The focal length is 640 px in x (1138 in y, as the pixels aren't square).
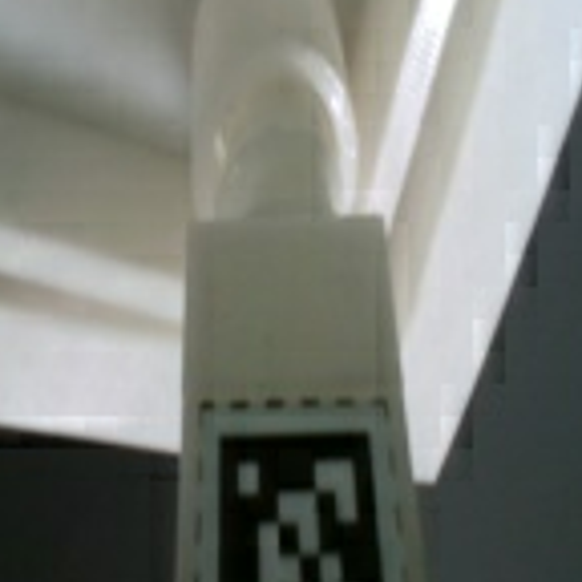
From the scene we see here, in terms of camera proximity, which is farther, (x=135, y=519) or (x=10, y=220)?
(x=135, y=519)

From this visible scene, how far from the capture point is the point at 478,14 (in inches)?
4.84

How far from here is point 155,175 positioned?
15.3 centimetres

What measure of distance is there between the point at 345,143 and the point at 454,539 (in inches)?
5.35

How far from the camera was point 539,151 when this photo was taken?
13.6 centimetres

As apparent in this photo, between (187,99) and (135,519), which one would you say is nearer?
(187,99)

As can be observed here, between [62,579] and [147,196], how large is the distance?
0.107 m

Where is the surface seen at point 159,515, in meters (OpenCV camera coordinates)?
(-0.044, 0.042, 0.210)

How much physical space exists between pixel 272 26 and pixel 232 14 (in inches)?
0.41

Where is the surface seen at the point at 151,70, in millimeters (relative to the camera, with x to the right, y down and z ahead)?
(-33, -29, 149)

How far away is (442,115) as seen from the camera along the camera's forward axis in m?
0.130

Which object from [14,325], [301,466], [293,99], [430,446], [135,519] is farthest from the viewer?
[135,519]

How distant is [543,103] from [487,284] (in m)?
0.027

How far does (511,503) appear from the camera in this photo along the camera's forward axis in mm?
228

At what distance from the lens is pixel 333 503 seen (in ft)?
0.258

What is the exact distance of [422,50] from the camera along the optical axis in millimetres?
125

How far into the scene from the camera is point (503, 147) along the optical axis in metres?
0.134

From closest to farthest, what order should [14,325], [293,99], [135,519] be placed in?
1. [293,99]
2. [14,325]
3. [135,519]

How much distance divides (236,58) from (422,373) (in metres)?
0.065

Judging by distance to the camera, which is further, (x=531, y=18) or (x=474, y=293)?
(x=474, y=293)

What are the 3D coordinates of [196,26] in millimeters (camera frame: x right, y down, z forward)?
(-21, -33, 142)

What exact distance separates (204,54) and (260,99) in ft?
0.068

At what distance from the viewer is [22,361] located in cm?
14.2
